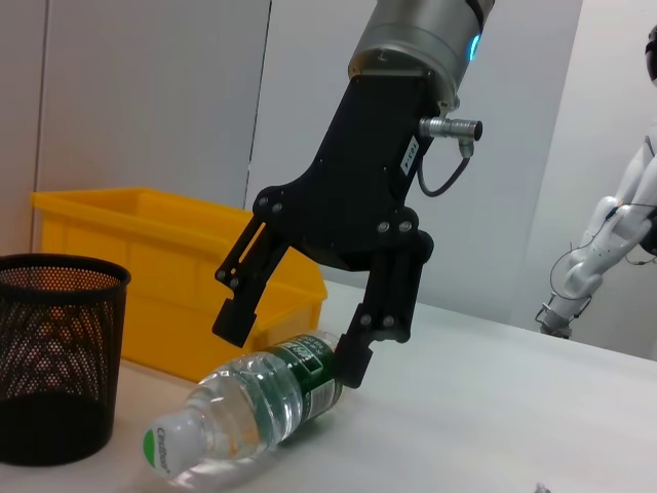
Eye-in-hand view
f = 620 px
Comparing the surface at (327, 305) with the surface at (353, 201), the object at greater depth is the surface at (327, 305).
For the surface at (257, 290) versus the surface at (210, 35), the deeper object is the surface at (210, 35).
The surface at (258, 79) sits 86.8 centimetres from the camera.
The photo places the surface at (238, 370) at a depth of 38.4 centimetres.
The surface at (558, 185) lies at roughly 229.5 centimetres from the camera.
